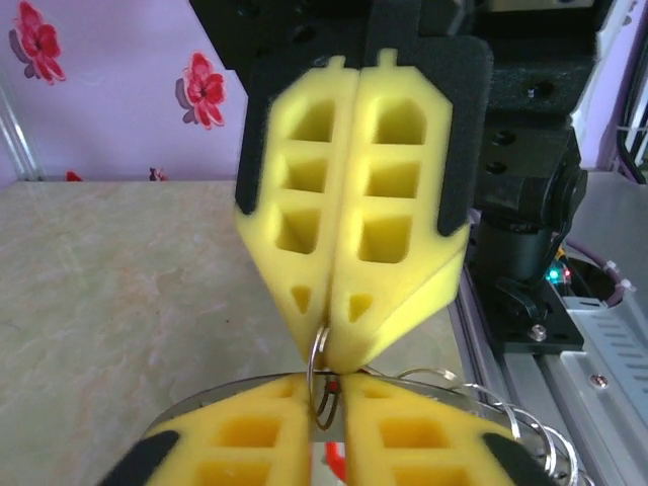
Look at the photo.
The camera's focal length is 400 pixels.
[request] Can you tell how far the point at x=32, y=94 is from the camera, in cm?
[reply] 69 cm
[request] Camera distance of the point at x=80, y=73, in cm?
[reply] 66 cm
[request] I want to know how far the point at x=393, y=332 is from the camera. Use cm.
[reply] 9 cm
[request] How far is the point at x=218, y=446 from where the picture was taken, in cm?
[reply] 6 cm
[request] Say the depth of the point at x=28, y=297. Use cm.
[reply] 40 cm
[request] Say the depth of the point at x=85, y=132. Use cm.
[reply] 71 cm
